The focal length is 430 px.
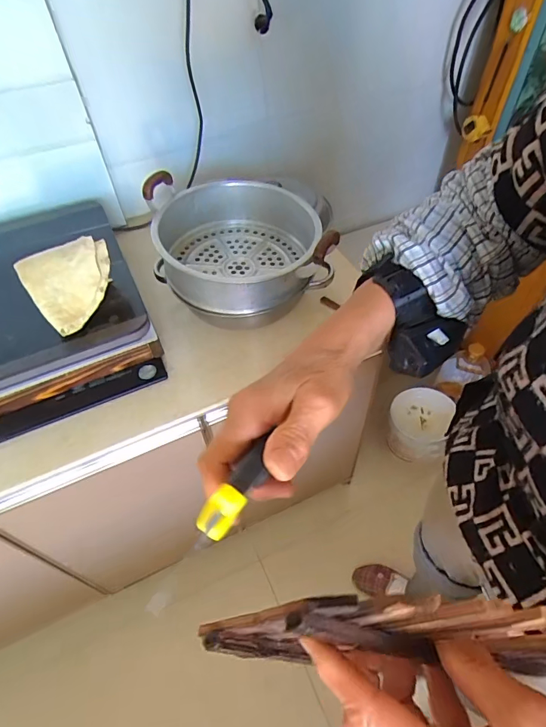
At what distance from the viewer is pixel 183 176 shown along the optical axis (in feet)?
3.954

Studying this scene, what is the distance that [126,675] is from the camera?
1231mm

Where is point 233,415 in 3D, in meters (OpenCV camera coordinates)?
(-0.026, 0.034, 0.275)

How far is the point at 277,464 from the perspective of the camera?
9.35 inches

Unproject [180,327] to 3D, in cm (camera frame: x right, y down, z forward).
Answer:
(-20.0, -7.8, 92.6)

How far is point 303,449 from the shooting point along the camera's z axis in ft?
0.825

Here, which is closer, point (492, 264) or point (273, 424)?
point (273, 424)

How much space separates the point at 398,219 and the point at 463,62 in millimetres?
1033

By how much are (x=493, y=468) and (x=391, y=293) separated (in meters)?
0.184

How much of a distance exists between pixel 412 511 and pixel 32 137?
4.610ft

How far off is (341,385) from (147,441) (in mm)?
519

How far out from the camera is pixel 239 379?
0.778 metres

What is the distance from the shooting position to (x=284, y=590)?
125.5cm

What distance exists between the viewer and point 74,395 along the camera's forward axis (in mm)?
744

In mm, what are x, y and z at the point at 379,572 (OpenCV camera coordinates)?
(310, 611, 1251)

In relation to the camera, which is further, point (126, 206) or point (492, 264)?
point (126, 206)

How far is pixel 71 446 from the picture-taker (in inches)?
26.53

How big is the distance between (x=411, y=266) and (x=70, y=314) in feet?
1.710

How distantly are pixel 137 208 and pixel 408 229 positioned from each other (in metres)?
0.879

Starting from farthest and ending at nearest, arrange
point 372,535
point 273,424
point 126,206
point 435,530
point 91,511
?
1. point 372,535
2. point 126,206
3. point 91,511
4. point 435,530
5. point 273,424

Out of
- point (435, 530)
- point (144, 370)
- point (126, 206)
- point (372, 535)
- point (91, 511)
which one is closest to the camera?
point (435, 530)

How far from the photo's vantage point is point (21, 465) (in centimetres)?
66.0
